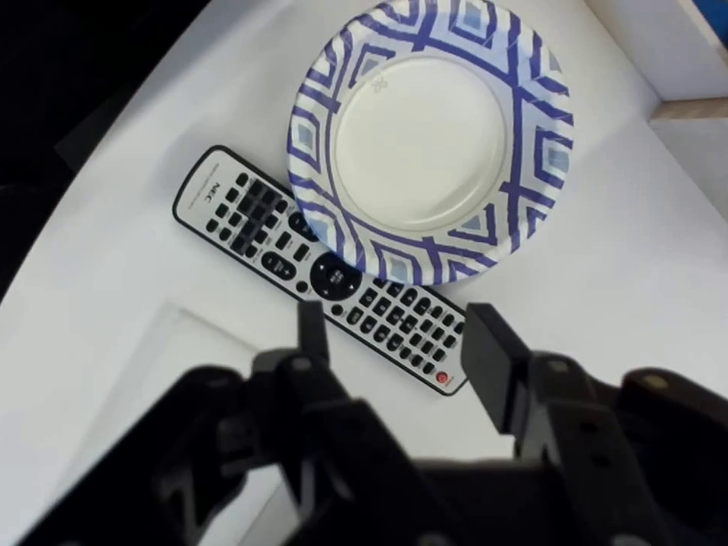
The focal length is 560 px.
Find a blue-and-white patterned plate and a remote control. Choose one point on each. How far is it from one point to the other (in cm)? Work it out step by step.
Blue-and-white patterned plate: at (419, 143), depth ~ 32.0 cm
Remote control: at (327, 274), depth ~ 31.9 cm
Offset in the image plane ~ 9.2 cm
Depth offset = 32.0 - 31.9 = 0.1 cm
Straight-line distance = sqrt(offset in the image plane**2 + depth offset**2) = sqrt(9.2**2 + 0.1**2) = 9.2 cm
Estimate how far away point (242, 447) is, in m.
0.12
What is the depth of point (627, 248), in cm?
33.9
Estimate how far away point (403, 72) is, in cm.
31.0
